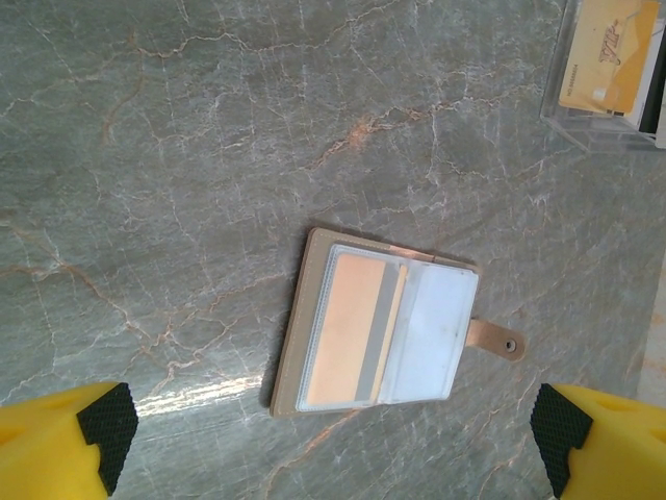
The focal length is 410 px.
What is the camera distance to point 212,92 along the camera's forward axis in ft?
0.579

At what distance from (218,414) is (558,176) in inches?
13.18

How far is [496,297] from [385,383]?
135 mm

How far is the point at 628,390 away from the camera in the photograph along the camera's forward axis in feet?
1.863

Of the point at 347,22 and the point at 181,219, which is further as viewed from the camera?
the point at 347,22

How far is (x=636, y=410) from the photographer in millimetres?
75

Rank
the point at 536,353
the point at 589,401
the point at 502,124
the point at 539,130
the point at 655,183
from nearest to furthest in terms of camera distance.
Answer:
the point at 589,401
the point at 502,124
the point at 539,130
the point at 536,353
the point at 655,183

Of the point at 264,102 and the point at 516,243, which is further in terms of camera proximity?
the point at 516,243

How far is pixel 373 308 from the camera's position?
24.1 centimetres

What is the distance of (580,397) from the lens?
8.0 centimetres

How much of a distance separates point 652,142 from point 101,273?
15.85 inches

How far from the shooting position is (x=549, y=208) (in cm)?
35.9

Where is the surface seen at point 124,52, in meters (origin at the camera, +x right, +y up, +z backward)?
(-0.078, 0.076, -0.155)

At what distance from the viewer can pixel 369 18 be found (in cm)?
21.7

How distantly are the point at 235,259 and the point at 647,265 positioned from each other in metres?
0.571

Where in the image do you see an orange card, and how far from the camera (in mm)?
[349,328], 233 mm

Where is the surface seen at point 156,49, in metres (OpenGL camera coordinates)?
(-0.068, 0.080, -0.161)

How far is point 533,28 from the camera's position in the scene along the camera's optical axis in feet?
0.990
